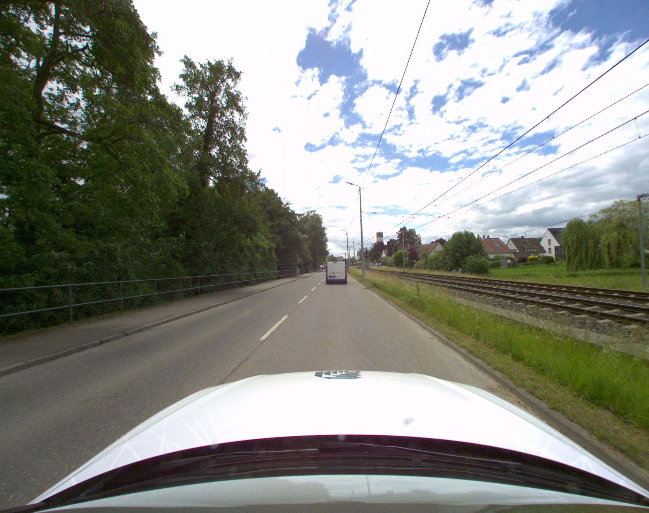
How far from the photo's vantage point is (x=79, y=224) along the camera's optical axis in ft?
40.3

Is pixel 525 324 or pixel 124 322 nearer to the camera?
pixel 525 324

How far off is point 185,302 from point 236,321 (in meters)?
6.57

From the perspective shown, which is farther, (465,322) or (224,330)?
(224,330)

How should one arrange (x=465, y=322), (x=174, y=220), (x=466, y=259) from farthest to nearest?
(x=466, y=259) > (x=174, y=220) > (x=465, y=322)

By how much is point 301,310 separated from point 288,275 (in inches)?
1559

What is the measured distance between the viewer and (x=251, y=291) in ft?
62.4

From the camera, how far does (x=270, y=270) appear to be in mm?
33654

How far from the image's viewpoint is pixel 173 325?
8367 mm

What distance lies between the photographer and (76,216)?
40.0ft

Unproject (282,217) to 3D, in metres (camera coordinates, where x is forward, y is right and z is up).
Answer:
(48.12, -7.06, 6.58)

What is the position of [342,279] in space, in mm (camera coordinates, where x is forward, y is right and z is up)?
(23314, 1484, -1862)

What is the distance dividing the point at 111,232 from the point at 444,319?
15.1 meters

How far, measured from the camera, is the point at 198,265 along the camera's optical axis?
16.8m

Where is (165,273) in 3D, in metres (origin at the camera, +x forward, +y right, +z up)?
(15.92, -8.84, -0.94)

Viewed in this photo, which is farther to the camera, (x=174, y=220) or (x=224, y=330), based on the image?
(x=174, y=220)

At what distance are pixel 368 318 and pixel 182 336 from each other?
485cm

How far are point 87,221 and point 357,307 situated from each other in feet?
39.7

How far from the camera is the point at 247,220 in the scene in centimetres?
1748

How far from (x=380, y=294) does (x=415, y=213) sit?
13641 millimetres

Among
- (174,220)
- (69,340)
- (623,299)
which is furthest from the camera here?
(174,220)

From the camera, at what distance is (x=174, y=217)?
15.8 meters

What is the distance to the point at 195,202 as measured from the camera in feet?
58.2
